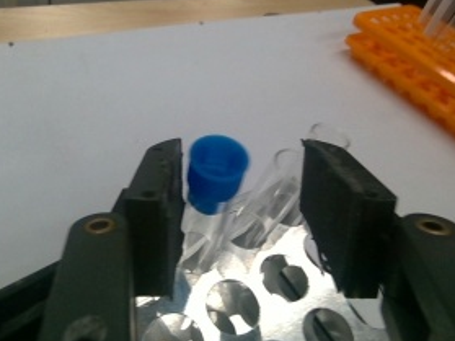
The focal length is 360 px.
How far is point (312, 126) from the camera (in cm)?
31.9
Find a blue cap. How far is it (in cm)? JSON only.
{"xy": [217, 167], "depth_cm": 10.1}
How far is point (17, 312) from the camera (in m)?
0.064
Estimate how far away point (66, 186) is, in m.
0.223
